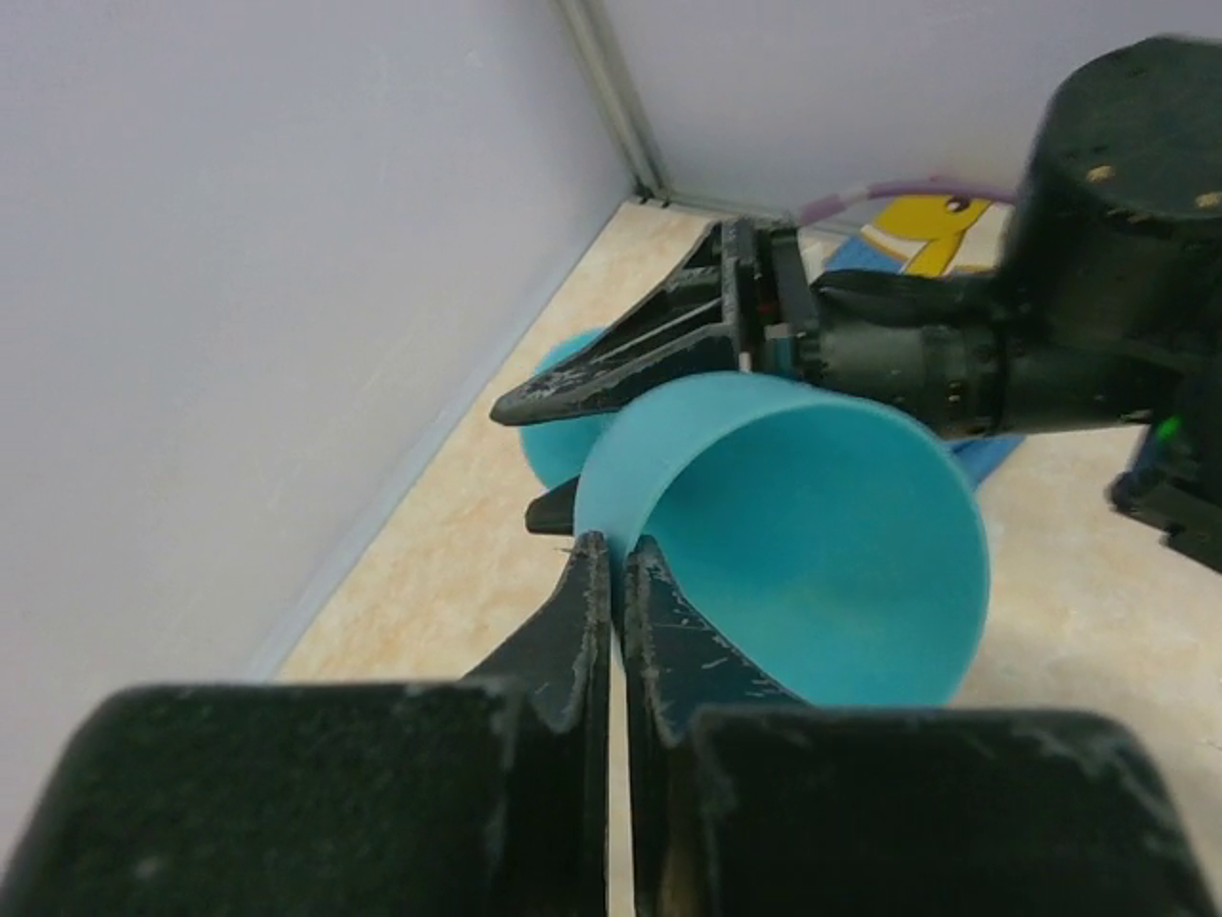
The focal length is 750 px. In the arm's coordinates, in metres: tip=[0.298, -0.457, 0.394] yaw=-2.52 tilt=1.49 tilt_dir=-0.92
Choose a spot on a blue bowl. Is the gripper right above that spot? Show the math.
Blue bowl: at (812, 516)
Where the gripper would land: (863, 837)
Offset right in the image ≈ 0.032 m (as if seen from straight overhead; perspective puts the point's pixel left of the landing spot)
Offset up in the image ≈ 0.028 m
Image right, in the arm's axes = (cos(yaw), sin(yaw)) = (cos(-2.52), sin(-2.52)) = (-0.813, -0.582)
Image up, in the arm's axes = (-sin(yaw), cos(yaw)) = (0.582, -0.813)
Move = offset right × image right + offset up × image up = 0.032 × (-0.813, -0.582) + 0.028 × (0.582, -0.813) = (-0.010, -0.041) m
Goal = tip + move = (0.298, -0.457) + (-0.010, -0.041) = (0.288, -0.498) m
Length of the move = √((-0.010)² + (-0.041)²) = 0.042 m
Lined up (within 0.02 m)? 0.042 ≥ 0.02, so no
